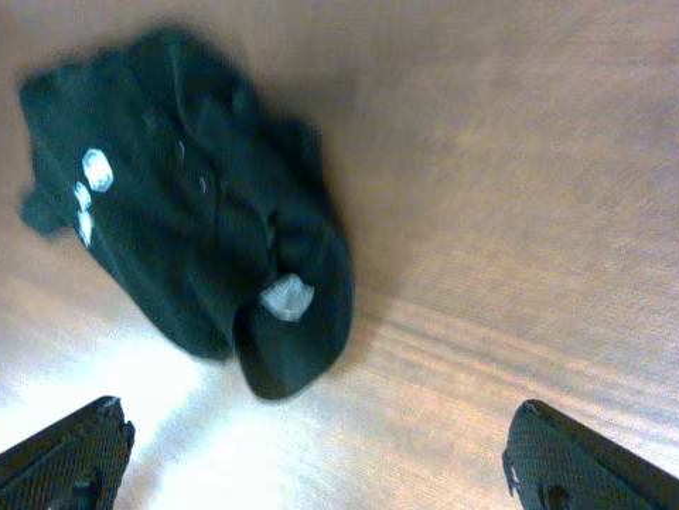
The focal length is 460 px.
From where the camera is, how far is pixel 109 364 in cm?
42.6

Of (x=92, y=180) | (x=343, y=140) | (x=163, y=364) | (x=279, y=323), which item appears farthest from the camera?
(x=163, y=364)

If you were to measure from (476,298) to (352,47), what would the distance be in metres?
0.19

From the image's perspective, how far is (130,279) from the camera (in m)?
0.35

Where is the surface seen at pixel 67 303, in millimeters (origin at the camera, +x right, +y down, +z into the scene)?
(-283, 51, 462)

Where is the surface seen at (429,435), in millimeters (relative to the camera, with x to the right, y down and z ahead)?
(55, 110, 284)

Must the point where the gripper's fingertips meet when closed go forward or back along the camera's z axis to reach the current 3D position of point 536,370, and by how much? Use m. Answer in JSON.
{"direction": "forward", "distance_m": 0.163}

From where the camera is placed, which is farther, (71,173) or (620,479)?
(71,173)

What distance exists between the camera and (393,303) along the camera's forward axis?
11.73 inches

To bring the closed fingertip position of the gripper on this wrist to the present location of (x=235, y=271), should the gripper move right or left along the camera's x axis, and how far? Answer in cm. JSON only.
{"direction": "left", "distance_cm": 6.8}

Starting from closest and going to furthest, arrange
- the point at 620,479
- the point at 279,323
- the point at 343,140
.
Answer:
the point at 620,479 < the point at 279,323 < the point at 343,140

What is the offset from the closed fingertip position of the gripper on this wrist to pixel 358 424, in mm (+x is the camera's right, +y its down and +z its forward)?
(17, 78, 211)

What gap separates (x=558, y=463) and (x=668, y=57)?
0.24 m

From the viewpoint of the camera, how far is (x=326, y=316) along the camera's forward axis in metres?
0.30

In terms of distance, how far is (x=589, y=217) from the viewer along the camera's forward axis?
24.9 cm

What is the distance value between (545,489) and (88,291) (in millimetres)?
463

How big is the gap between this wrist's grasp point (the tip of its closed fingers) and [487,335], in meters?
0.20

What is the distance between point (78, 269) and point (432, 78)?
385 millimetres

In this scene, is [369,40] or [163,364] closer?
[369,40]

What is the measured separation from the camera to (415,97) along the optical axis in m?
0.30

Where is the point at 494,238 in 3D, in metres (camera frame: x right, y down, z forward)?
(0.090, -0.009, 0.271)

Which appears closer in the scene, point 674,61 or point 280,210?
point 674,61

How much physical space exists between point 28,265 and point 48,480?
531 mm

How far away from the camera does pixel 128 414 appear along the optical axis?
16.21 inches

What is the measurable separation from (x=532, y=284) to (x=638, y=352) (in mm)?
59

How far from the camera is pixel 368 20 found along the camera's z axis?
0.32 meters

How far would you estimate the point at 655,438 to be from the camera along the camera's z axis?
0.760ft
